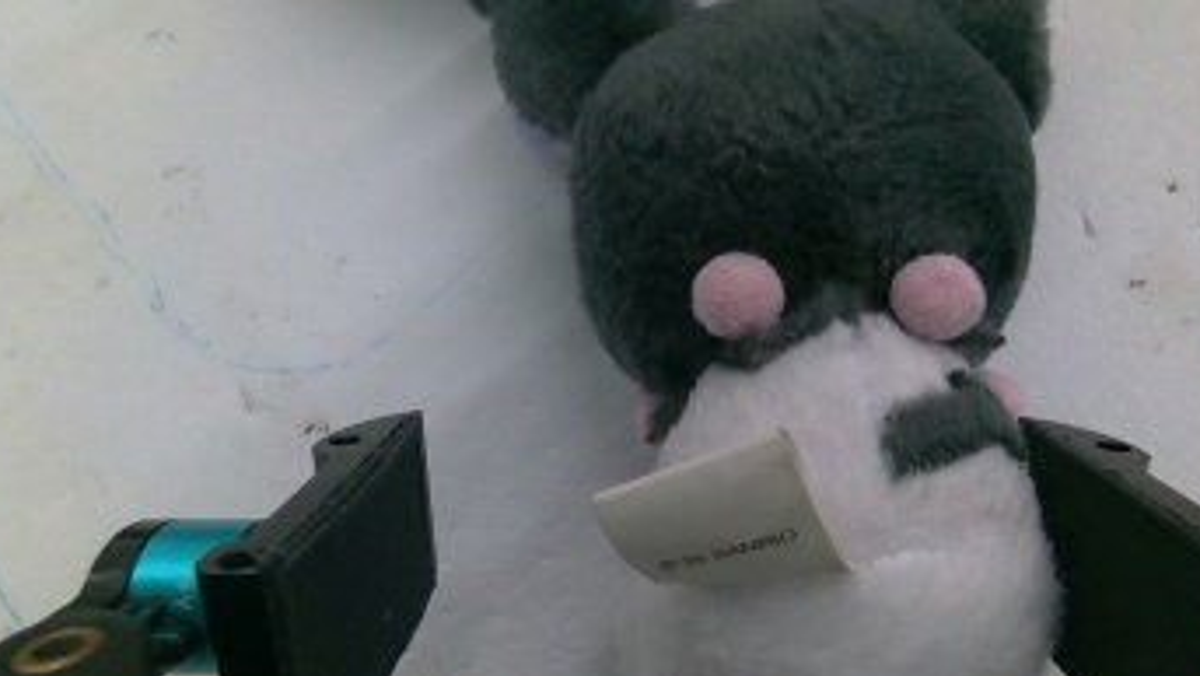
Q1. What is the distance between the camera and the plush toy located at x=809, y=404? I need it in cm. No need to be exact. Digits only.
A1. 8

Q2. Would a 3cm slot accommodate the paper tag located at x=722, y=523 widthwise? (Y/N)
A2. Y

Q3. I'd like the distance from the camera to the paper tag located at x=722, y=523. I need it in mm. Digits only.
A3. 65

